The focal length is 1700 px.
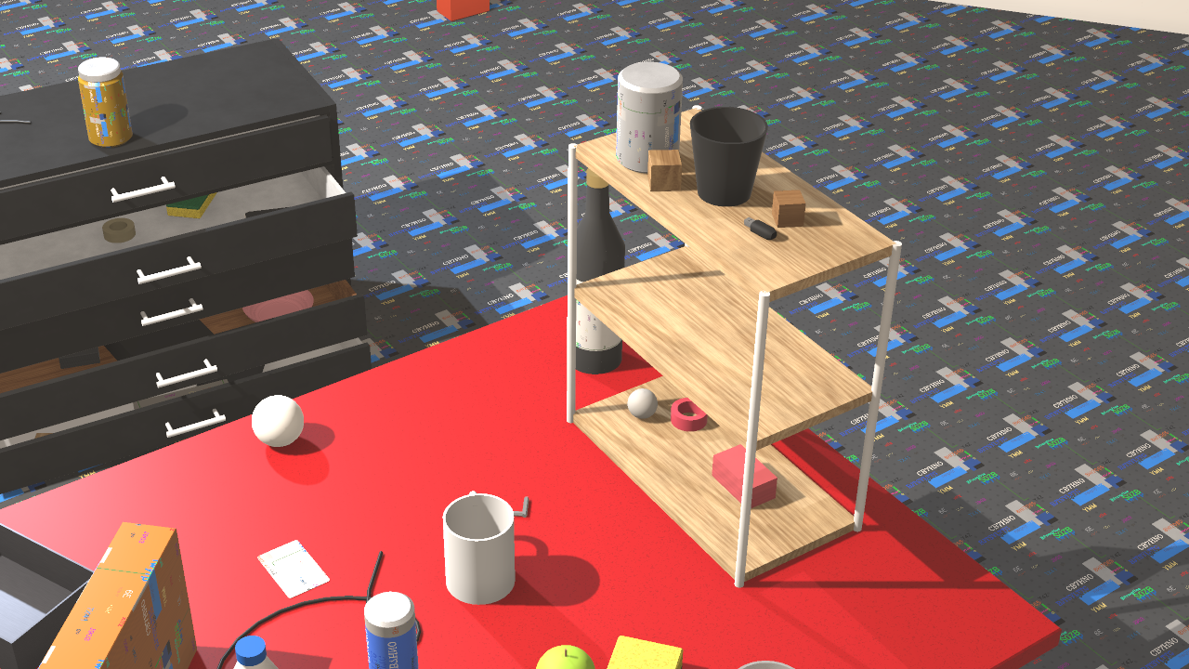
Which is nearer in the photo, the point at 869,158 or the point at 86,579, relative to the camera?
the point at 86,579

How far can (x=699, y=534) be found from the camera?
2066 mm

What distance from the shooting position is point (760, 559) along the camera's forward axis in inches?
79.99

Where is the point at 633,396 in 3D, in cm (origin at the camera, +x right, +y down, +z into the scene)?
(5.2, 8.1, 223.0)

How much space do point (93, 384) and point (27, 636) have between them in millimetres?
1197

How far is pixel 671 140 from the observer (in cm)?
195.5

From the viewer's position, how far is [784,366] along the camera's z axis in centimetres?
200.9

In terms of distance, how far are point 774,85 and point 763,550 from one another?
8.257 ft

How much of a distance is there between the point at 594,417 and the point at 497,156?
1.900 metres

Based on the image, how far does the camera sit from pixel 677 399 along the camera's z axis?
2.285 metres

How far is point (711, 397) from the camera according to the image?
1.959 m

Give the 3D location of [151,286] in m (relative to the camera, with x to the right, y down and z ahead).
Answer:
(-0.773, -0.084, 2.972)

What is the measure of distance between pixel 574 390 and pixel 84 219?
1.158 m

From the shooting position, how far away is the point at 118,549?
1783mm

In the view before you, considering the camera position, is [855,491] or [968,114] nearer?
[855,491]

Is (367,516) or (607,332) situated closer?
(367,516)

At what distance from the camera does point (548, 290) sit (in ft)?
11.805
